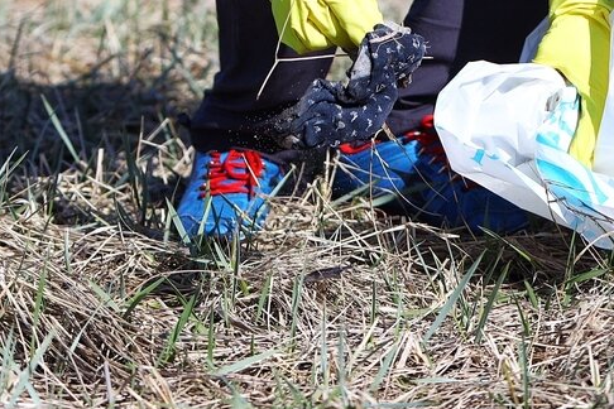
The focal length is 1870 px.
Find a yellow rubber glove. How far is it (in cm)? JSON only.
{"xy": [580, 58], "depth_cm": 176.1}
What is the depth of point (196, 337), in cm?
171.6
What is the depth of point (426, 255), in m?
1.86
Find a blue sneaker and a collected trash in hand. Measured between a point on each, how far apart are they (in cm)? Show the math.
Blue sneaker: pixel (423, 182), depth ≈ 195.5 cm
Collected trash in hand: pixel (358, 92), depth ≈ 165.1 cm
Gap across the image ≈ 11.1 cm
Depth gap = 195.5 − 165.1 = 30.4 cm
Distance = √(gap across the image² + depth gap²) = √(11.1² + 30.4²) = 32.4 cm
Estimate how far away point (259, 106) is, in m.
1.95
